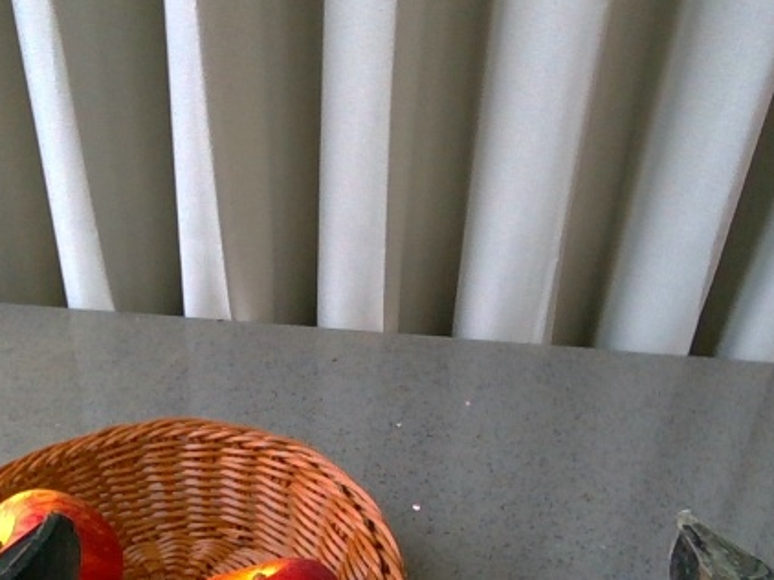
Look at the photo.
How much more forward travel do the fingers need to be level with the wicker basket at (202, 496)? Roughly is fine.
27cm
So is the wicker basket left of the fingers, or right of them?
left
